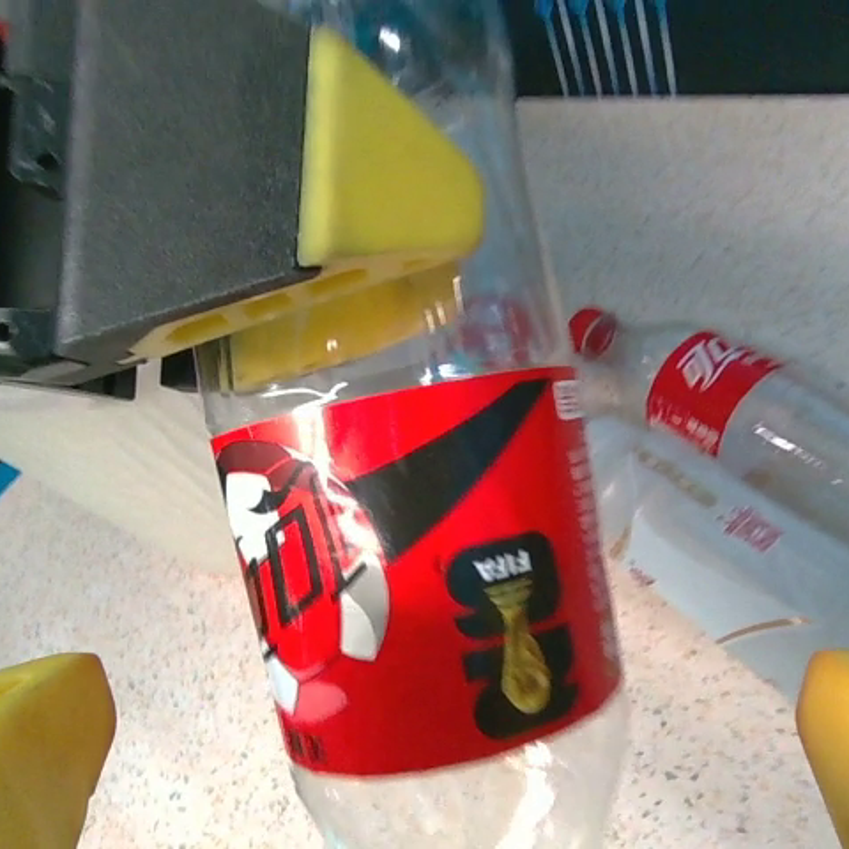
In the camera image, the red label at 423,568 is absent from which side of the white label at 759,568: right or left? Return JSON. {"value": "right"}
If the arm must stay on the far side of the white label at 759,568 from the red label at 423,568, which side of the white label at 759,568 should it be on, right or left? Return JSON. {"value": "right"}
